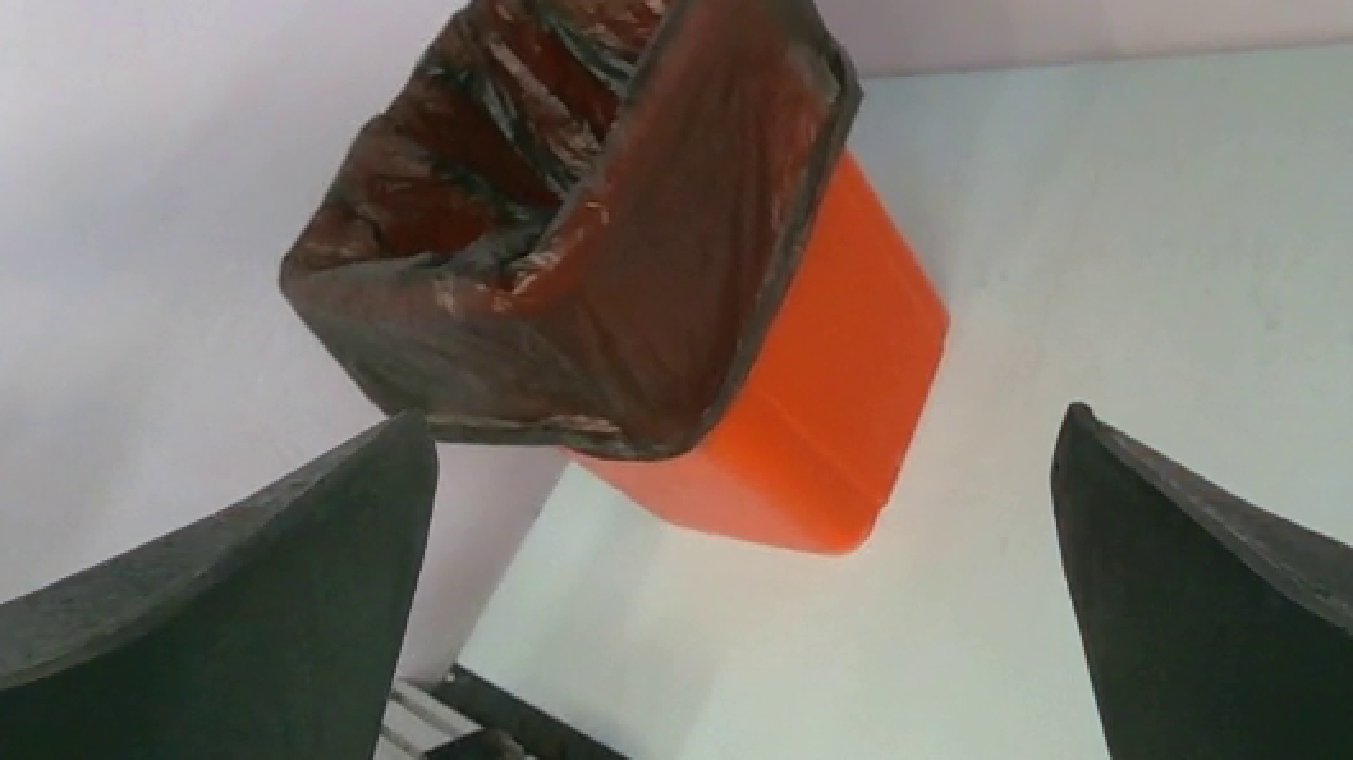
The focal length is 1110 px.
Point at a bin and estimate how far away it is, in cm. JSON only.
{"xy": [602, 275], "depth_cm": 58.0}
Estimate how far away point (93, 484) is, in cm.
82.8
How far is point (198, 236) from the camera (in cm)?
86.6
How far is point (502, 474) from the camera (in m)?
1.096
